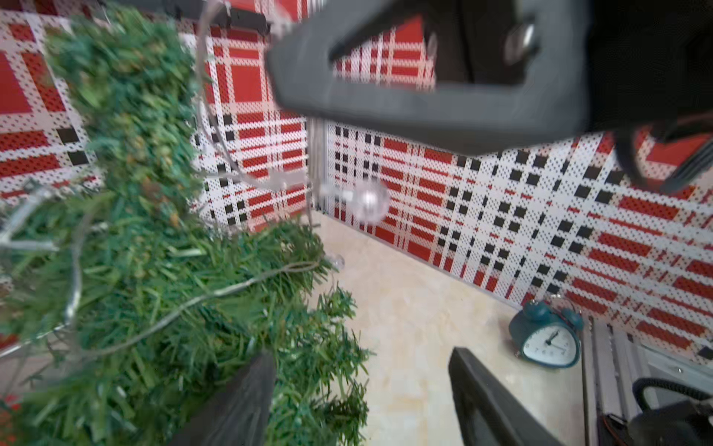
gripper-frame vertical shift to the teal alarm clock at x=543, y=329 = 23.5 centimetres down.
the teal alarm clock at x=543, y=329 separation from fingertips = 43.2 centimetres.
